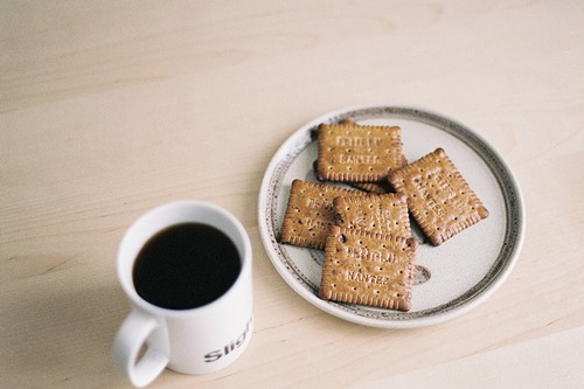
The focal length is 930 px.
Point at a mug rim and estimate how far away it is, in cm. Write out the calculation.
Location: (162, 209)
Edge pixels: (118, 278), (247, 233)
Span in pixels = √((247 − 118)² + (278 − 233)²) = 137 px
Actual span ≈ 8.0 cm
Depth = focal length × actual span / span in pixels = 930 × 8.0 / 137 = 54.3 cm
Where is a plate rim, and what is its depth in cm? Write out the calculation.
Location: (402, 321)
Edge pixels: (259, 193), (523, 237)
Span in pixels = √((523 − 259)² + (237 − 193)²) = 268 px
Actual span ≈ 18.2 cm
Depth = focal length × actual span / span in pixels = 930 × 18.2 / 268 = 63.2 cm
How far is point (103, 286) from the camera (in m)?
0.646
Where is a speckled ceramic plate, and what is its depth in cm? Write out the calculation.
Location: (438, 264)
Edge pixels: (261, 196), (522, 238)
Span in pixels = √((522 − 261)² + (238 − 196)²) = 264 px
Actual span ≈ 18.7 cm
Depth = focal length × actual span / span in pixels = 930 × 18.7 / 264 = 65.9 cm
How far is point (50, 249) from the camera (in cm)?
66.5
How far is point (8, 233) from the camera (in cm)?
67.4
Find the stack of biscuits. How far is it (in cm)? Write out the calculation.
Location: (375, 212)
Edge pixels: (319, 293), (438, 148)
Span in pixels = √((438 − 319)² + (293 − 148)²) = 188 px
Actual span ≈ 13.3 cm
Depth = focal length × actual span / span in pixels = 930 × 13.3 / 188 = 65.8 cm
